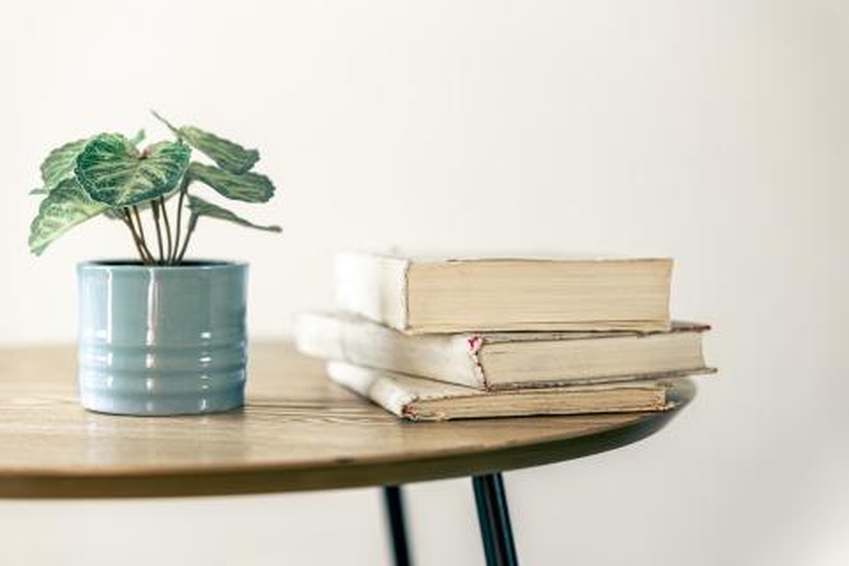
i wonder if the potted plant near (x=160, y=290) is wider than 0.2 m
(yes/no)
no
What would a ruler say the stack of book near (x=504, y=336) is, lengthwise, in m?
0.221 m
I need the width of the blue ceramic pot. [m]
0.088 m
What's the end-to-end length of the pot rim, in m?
0.094 m
